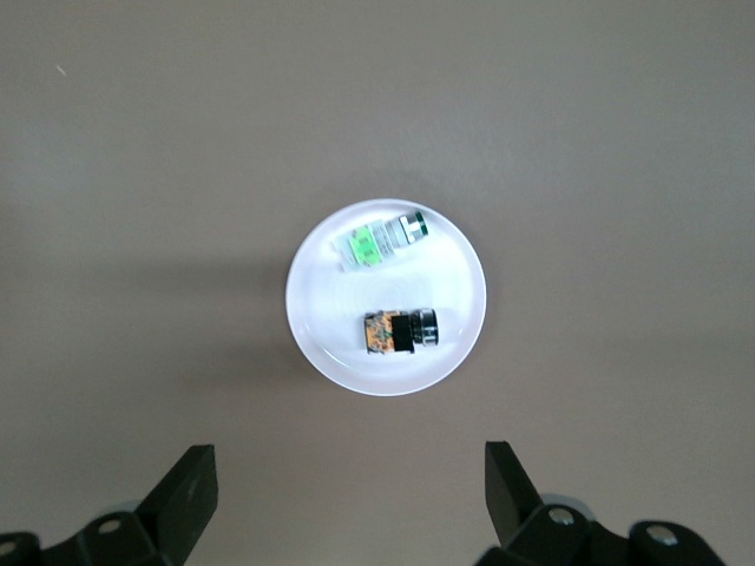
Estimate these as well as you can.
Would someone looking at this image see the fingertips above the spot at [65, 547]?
yes
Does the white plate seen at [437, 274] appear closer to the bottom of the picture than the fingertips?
no
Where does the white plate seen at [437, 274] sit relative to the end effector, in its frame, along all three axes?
68 mm to the right, then 38 mm up, then 278 mm forward
